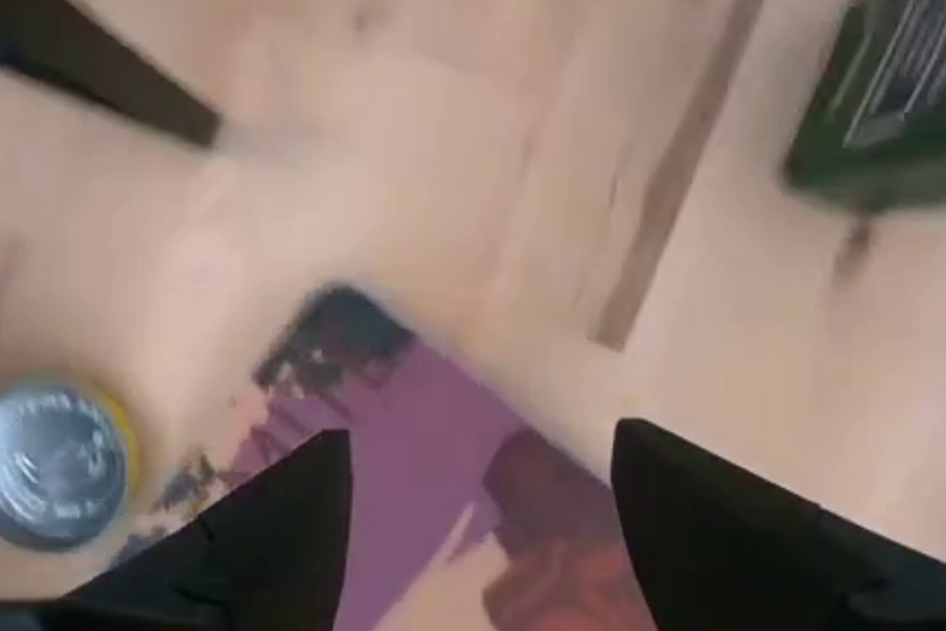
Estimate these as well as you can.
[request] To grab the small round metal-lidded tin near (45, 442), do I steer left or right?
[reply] left
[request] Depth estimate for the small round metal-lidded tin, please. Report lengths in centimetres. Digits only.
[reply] 20.6
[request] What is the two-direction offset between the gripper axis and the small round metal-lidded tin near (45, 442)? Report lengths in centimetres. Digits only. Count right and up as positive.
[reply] [-11.8, -4.2]
